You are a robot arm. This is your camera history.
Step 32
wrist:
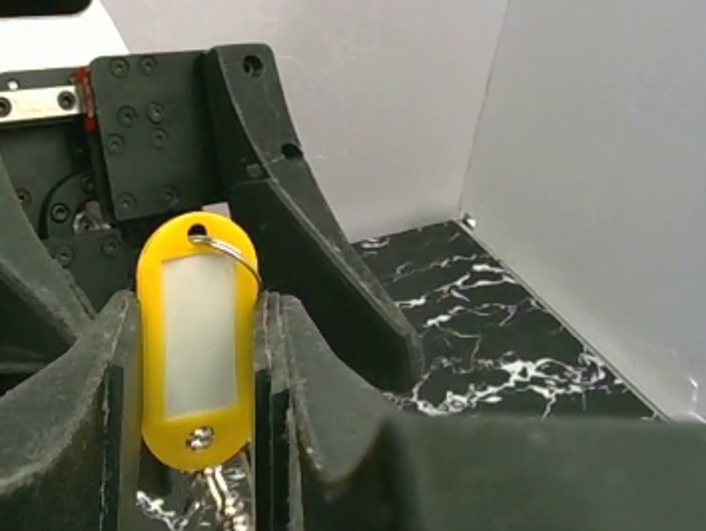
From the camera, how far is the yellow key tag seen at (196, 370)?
14 cm
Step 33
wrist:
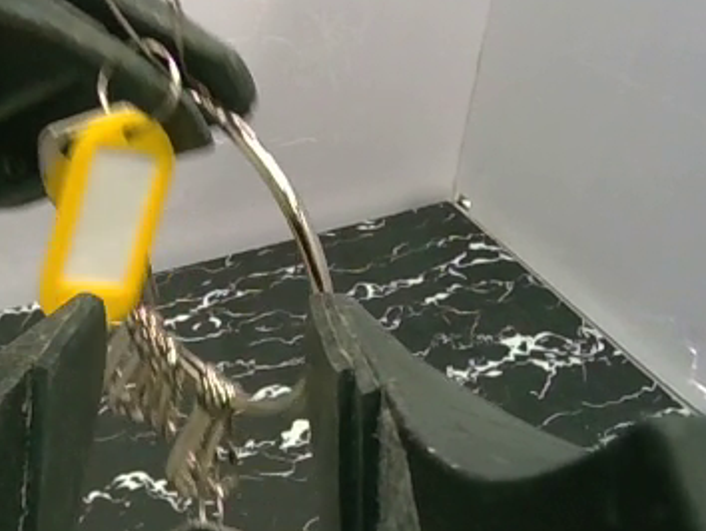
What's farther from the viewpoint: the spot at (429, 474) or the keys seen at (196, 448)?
The keys seen at (196, 448)
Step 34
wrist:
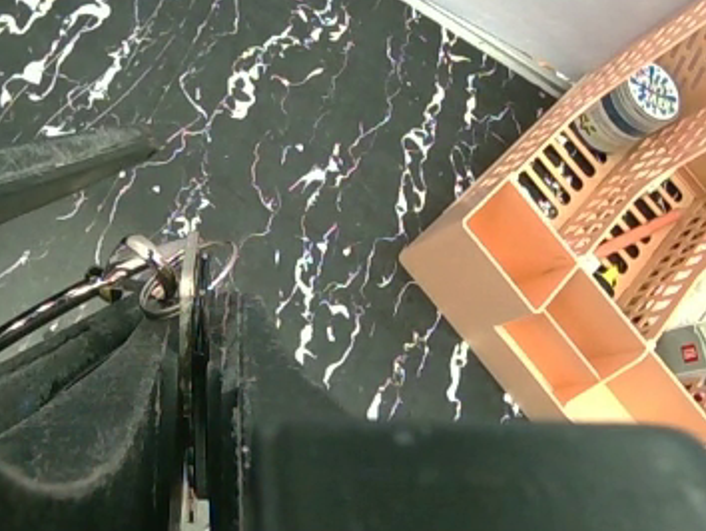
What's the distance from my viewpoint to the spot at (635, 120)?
72 cm
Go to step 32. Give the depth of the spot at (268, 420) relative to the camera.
10 cm
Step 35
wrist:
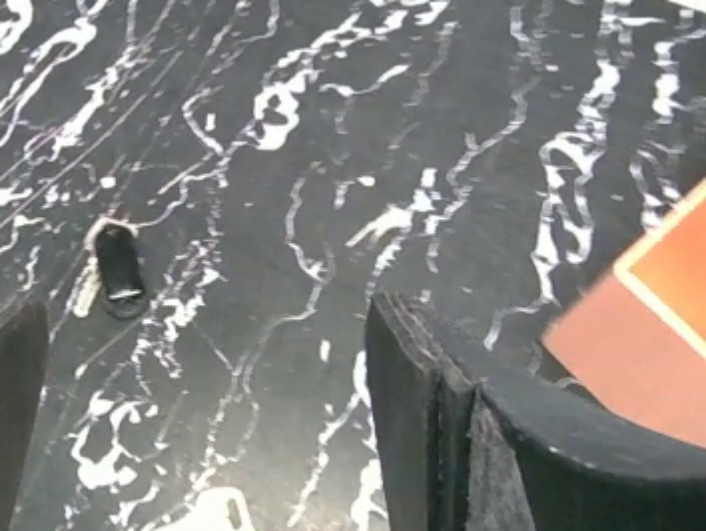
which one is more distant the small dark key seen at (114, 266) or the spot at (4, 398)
The small dark key seen at (114, 266)
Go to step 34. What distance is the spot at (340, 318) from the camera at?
60 cm
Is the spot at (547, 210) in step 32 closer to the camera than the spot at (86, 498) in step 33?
No
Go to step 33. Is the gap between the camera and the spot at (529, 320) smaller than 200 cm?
Yes
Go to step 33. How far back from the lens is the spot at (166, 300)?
81 cm
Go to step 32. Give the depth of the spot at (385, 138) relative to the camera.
92 cm
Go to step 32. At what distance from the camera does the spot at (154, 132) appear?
23 cm
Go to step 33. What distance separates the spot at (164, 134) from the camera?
16 cm
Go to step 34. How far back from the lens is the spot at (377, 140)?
66 cm
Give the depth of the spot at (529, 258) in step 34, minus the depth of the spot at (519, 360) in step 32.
-21 cm
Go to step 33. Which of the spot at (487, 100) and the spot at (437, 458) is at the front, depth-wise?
The spot at (437, 458)
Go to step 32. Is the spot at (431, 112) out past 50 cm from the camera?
Yes
